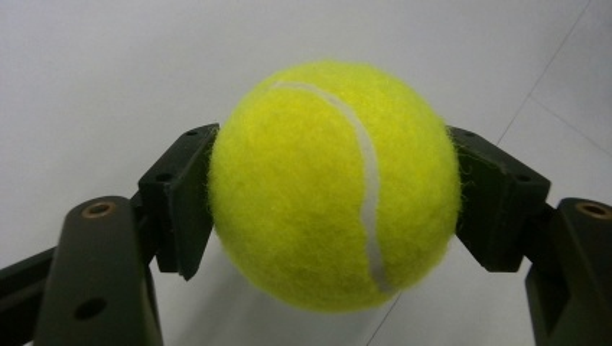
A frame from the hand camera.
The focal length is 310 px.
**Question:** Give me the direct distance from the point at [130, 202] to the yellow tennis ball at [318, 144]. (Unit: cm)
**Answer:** 4.9 cm

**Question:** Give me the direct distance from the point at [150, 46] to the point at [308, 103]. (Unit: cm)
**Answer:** 13.5 cm

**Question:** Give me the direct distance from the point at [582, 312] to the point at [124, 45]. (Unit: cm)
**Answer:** 20.5 cm

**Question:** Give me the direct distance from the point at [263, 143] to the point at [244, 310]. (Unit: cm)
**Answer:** 8.8 cm

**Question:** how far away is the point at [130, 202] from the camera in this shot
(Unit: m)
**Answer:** 0.078 m

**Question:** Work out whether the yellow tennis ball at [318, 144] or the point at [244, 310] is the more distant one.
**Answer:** The point at [244, 310]

